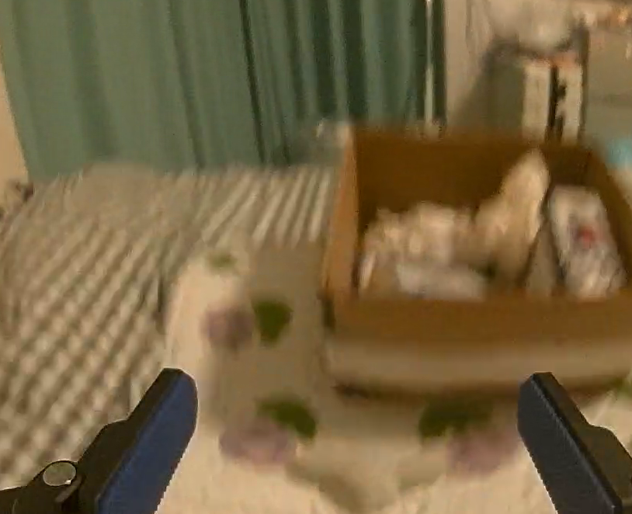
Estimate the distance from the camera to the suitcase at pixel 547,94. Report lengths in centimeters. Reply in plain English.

Along the camera's viewing axis, the suitcase at pixel 547,94 is 160.1 cm out.

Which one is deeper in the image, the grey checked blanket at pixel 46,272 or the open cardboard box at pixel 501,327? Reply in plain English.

Between the open cardboard box at pixel 501,327 and the grey checked blanket at pixel 46,272, the object deeper in the scene is the grey checked blanket.

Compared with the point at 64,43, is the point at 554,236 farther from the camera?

No

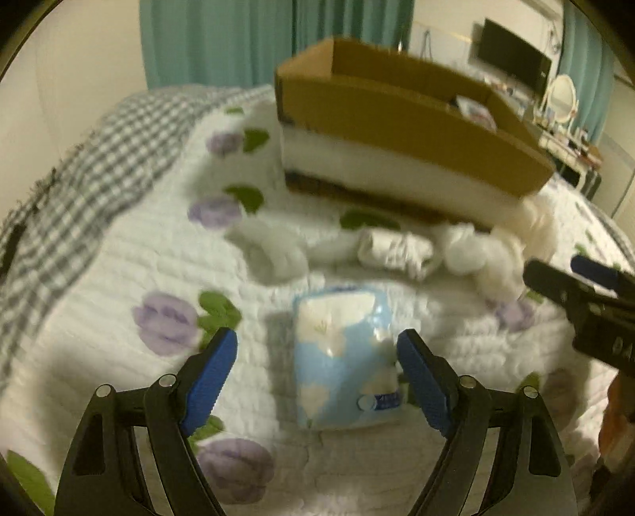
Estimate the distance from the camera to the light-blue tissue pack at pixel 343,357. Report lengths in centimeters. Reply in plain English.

Along the camera's viewing axis, the light-blue tissue pack at pixel 343,357 is 11.2 cm out.

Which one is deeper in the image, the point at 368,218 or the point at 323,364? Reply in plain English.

Between the point at 323,364 and the point at 368,218, the object deeper in the scene is the point at 368,218.

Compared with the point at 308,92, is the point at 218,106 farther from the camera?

Yes

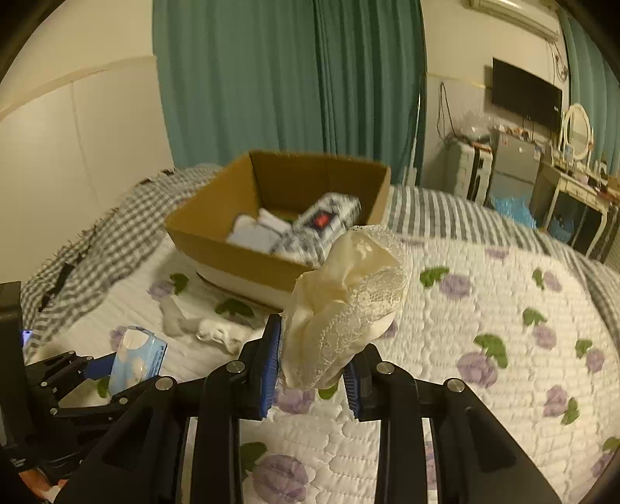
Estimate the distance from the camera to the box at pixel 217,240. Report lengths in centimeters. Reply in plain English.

Along the camera's viewing axis, the box at pixel 217,240 is 20.7 cm out.

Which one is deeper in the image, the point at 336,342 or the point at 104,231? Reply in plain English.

Between the point at 104,231 and the point at 336,342, the object deeper in the scene is the point at 104,231.

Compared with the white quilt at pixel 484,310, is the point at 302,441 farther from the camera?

No

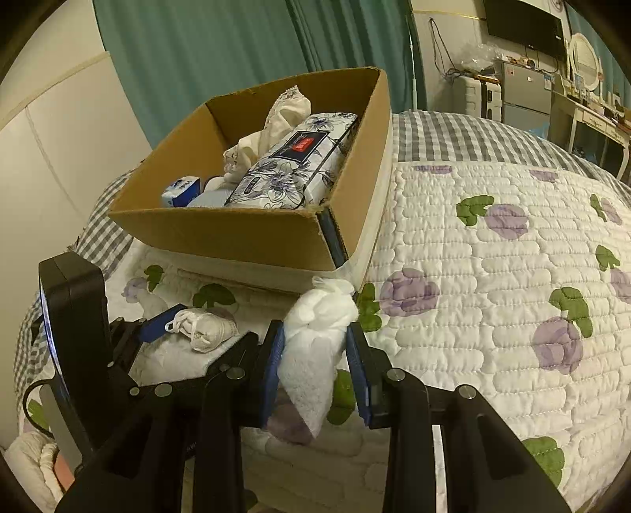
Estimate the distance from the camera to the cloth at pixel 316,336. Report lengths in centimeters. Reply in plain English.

Along the camera's viewing axis, the cloth at pixel 316,336 is 10.6 cm out.

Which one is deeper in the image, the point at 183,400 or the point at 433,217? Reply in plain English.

Between the point at 433,217 and the point at 183,400, the object deeper in the scene is the point at 433,217.

